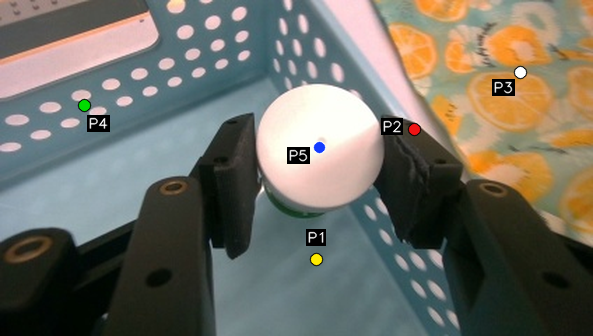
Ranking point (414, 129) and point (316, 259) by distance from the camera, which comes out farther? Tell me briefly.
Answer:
Point (316, 259) is more distant.
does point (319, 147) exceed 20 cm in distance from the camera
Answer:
no
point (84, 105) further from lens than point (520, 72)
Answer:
no
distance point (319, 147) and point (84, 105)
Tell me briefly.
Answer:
13.6 cm
